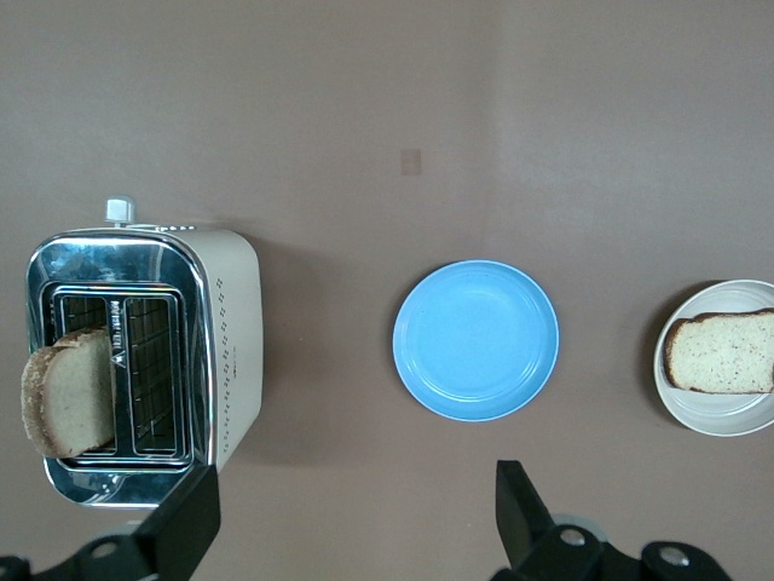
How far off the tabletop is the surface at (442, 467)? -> 0.000 meters
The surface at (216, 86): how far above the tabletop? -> 0.000 meters
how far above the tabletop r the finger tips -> 0.411 meters
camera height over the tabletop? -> 0.564 meters
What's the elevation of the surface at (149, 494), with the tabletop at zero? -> 0.181 meters
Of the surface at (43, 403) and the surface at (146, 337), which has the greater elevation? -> the surface at (43, 403)
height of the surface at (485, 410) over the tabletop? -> 0.016 meters
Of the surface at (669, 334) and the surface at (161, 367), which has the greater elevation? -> the surface at (161, 367)
